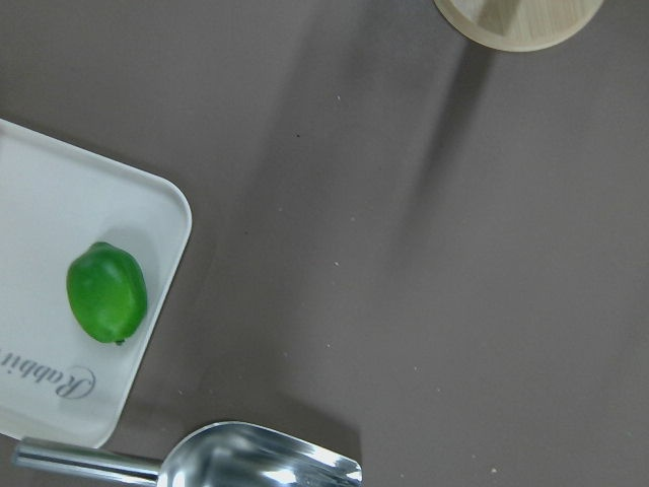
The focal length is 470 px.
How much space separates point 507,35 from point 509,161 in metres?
0.099

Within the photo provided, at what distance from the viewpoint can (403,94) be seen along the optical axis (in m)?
0.367

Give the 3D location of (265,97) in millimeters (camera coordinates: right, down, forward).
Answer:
(-47, -113, 366)

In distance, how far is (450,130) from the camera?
0.366 metres

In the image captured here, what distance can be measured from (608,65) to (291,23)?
25.2 centimetres

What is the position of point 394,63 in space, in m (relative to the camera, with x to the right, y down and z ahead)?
(0.054, -0.140, 0.367)

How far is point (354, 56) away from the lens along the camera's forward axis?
1.205 ft

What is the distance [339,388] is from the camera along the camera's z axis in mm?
362

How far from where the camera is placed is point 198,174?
1.198 feet

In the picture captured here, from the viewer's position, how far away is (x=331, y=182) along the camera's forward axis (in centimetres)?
36.5

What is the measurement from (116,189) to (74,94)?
8.2 centimetres

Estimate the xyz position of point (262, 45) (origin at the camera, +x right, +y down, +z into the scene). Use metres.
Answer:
(-0.050, -0.154, 0.367)

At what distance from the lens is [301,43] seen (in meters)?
0.367

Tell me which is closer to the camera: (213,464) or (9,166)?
(213,464)

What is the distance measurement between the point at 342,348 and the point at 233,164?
16.6 cm

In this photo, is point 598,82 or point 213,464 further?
point 598,82

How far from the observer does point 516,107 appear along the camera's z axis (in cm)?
36.7

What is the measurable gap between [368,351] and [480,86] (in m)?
0.224

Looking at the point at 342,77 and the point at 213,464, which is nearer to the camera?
the point at 213,464

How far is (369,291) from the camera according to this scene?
364 millimetres

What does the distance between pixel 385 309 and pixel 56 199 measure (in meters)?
0.269
